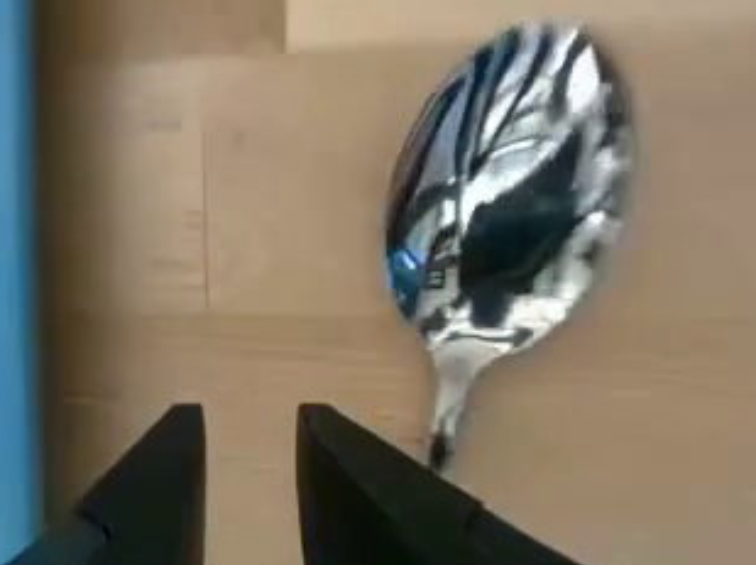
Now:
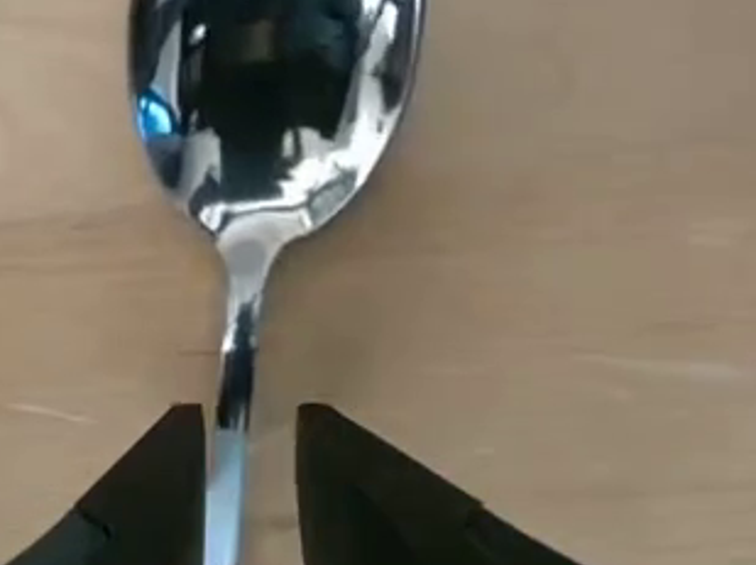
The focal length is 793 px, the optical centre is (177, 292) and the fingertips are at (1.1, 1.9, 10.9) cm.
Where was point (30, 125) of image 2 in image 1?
[293, 244]
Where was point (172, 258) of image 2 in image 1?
[397, 362]
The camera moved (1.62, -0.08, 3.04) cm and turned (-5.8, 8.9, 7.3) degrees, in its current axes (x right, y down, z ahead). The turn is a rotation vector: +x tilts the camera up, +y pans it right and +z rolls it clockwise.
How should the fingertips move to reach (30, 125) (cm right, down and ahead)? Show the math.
Same point in image 1: (293, 244)
Lens distortion: small
Without the rotation = (293, 244) rotated by (5.8, -8.9, -7.3) degrees = (158, 157)
Parallax in x = 158 - 30 = 128 px
Pixels from centre = 158 - 177 = -19 px
Depth = (focal length · move right - pixels from centre · move ahead) / parallax = (793 · 1.62 - (-19) · 3.04) / 128 = (1284.66 - (-57.76)) / 128 = 1342.42 / 128 = 10.5 cm
Right of the camera = (x - centre x) · depth / focal length = (30 - 177) · 10.5 / 793 = -1.9 cm
Down from the camera = (y - centre y) · depth / focal length = (125 - 292) · 10.5 / 793 = -2.2 cm
Offset = (right, down, depth) - fingertips = (-1.9, -2.2, 10.5) - (1.1, 1.9, 10.9) = (-3.0, -4.1, -0.4) cm
Between the fingers? no
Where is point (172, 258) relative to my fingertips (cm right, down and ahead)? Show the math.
Same point in image 1: (397, 362)
Lens distortion: small
Without the rotation = (397, 362) rotated by (5.8, -8.9, -7.3) degrees = (271, 261)
Parallax in x = 271 - 172 = 99 px
Pixels from centre = 271 - 177 = 94 px
Depth = (focal length · move right - pixels from centre · move ahead) / parallax = (793 · 1.62 - 94 · 3.04) / 99 = (1284.66 - 285.76) / 99 = 998.9 / 99 = 10.1 cm
Right of the camera = (x - centre x) · depth / focal length = (172 - 177) · 10.1 / 793 = -0.1 cm
Down from the camera = (y - centre y) · depth / focal length = (258 - 292) · 10.1 / 793 = -0.4 cm
Offset = (right, down, depth) - fingertips = (-0.1, -0.4, 10.1) - (1.1, 1.9, 10.9) = (-1.2, -2.3, -0.8) cm
Between the fingers? no
